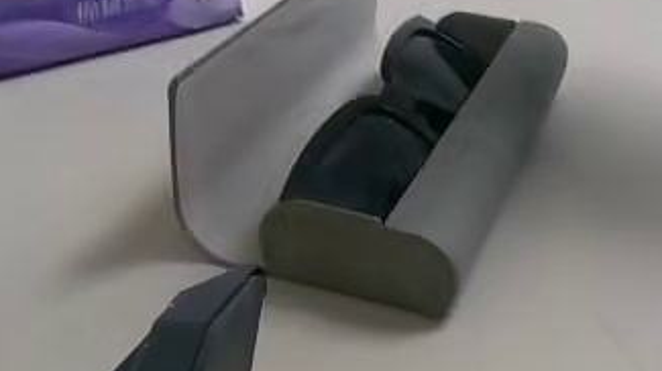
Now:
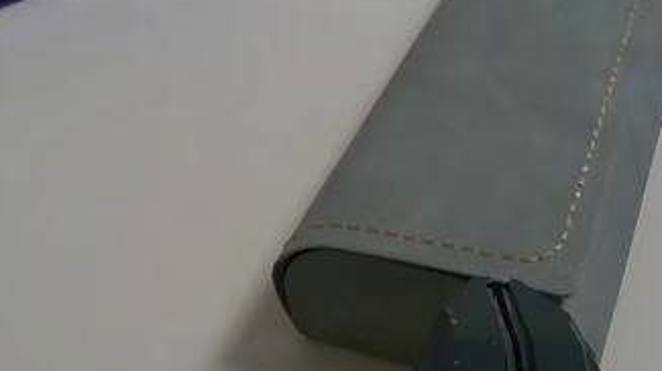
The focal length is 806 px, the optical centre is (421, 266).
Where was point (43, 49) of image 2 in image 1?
[82, 100]
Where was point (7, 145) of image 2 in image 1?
[56, 160]
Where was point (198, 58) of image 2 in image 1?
hidden
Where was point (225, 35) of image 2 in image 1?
hidden
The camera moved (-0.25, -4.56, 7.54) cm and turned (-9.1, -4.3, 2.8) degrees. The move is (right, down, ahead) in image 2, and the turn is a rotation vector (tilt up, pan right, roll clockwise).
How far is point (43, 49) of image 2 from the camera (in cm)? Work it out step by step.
Match in image 1: (82, 100)
Lens distortion: small
With the camera's turn undone = (82, 100) rotated by (9.1, 4.3, -2.8) degrees = (127, -16)
Disparity in x = 127 - 43 = 84 px
Pixels from centre = 127 - 421 = -294 px
Depth = (focal length * move right - pixels from centre * move ahead) / disparity = (806 * (-0.25) - (-294) * 7.54) / 84 = (-201.5 - (-2216.76)) / 84 = 2015.26 / 84 = 24.0 cm
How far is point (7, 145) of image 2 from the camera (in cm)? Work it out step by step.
Match in image 1: (56, 160)
Lens distortion: small
With the camera's turn undone = (56, 160) rotated by (9.1, 4.3, -2.8) degrees = (109, 48)
Disparity in x = 109 - 7 = 102 px
Pixels from centre = 109 - 421 = -312 px
Depth = (focal length * move right - pixels from centre * move ahead) / disparity = (806 * (-0.25) - (-312) * 7.54) / 102 = (-201.5 - (-2352.48)) / 102 = 2150.98 / 102 = 21.1 cm
